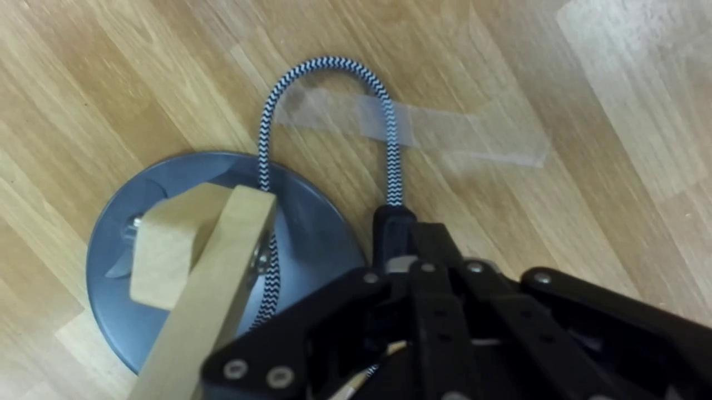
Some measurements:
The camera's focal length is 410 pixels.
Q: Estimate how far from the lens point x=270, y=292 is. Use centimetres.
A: The depth is 19.0 centimetres.
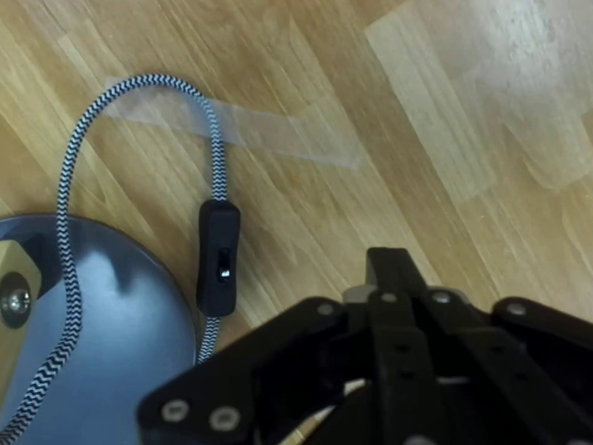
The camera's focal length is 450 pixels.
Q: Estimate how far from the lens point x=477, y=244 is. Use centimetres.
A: The depth is 25.1 centimetres.
